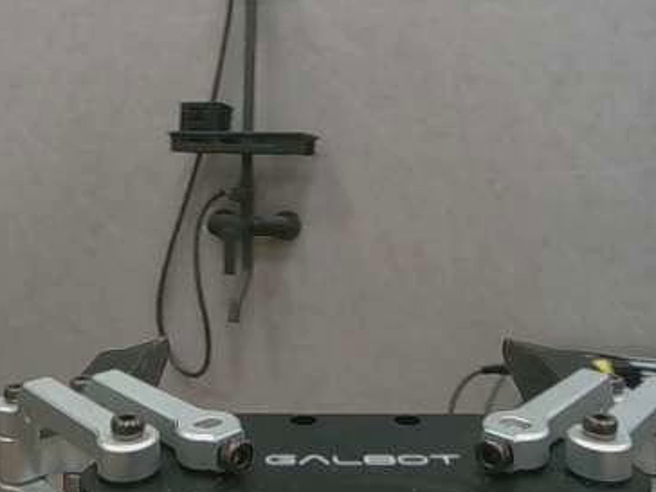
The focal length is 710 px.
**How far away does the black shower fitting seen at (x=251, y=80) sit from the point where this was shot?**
137.2 centimetres.

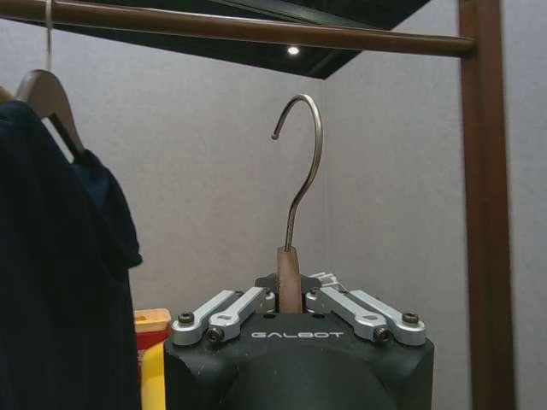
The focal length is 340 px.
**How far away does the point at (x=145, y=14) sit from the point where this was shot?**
37.1 centimetres.

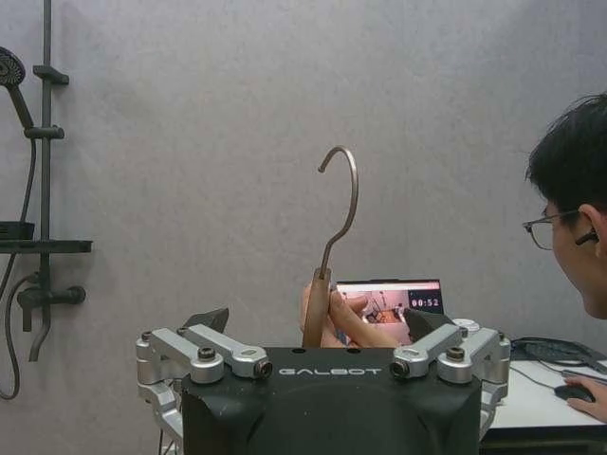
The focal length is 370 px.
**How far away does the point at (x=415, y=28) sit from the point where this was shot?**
127.5 centimetres.

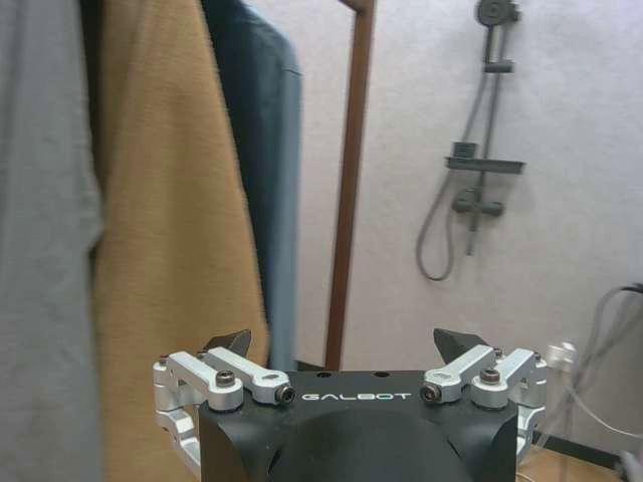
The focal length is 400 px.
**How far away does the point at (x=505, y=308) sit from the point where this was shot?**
160.7 centimetres.

